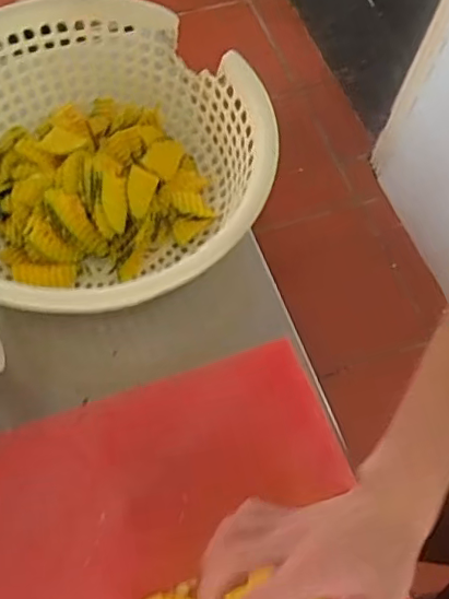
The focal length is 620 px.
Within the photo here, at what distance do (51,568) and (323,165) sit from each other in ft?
5.011

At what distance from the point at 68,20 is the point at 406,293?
4.532 feet

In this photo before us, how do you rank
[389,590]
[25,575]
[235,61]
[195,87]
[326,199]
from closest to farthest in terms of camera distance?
1. [389,590]
2. [25,575]
3. [235,61]
4. [195,87]
5. [326,199]

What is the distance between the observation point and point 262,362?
56.6cm

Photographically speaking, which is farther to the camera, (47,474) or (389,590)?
(47,474)

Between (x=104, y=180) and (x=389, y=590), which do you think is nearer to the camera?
(x=389, y=590)

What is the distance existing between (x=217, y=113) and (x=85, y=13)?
170 millimetres

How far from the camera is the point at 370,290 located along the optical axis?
1.790m

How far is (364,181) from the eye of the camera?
5.899 feet

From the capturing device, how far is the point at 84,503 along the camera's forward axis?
1.665 feet

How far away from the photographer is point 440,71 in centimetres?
141.1

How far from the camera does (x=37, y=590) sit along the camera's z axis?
479mm

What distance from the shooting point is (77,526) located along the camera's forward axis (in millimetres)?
501

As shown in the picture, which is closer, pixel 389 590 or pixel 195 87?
pixel 389 590

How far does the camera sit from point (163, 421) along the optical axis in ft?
1.770

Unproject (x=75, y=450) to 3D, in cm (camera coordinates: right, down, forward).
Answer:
(-12.5, 12.7, 52.1)

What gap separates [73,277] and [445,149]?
3.736 feet

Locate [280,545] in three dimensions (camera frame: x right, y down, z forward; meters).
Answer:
(0.035, 0.158, 0.405)

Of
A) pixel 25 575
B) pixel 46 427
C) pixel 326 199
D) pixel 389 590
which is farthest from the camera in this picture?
pixel 326 199

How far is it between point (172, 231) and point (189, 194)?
4.2 centimetres

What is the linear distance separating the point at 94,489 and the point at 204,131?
1.276ft

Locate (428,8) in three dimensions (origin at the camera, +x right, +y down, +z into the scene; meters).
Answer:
(0.818, -1.170, 2.484)

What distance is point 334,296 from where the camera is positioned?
177.4 cm
